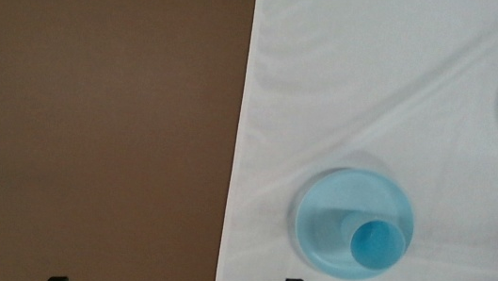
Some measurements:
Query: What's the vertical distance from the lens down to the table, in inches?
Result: 24.0 in
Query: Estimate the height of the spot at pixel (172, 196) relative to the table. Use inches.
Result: 0.0 in
